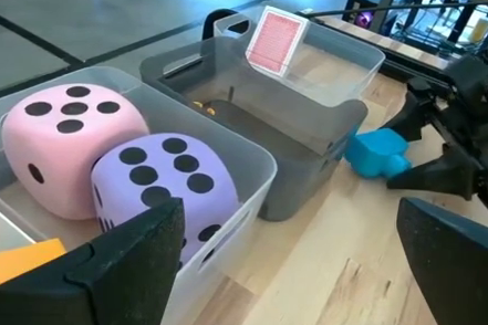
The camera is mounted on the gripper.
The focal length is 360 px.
> A vertical line sweeps across the photo from left to right. Which does it reach last, the pink die at [63, 155] or the purple die at [168, 189]? Return JSON.
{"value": "the purple die"}
> From the camera's view, which way should the gripper move to get away from the pink die at [63, 155]: right or left? Return JSON.
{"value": "right"}
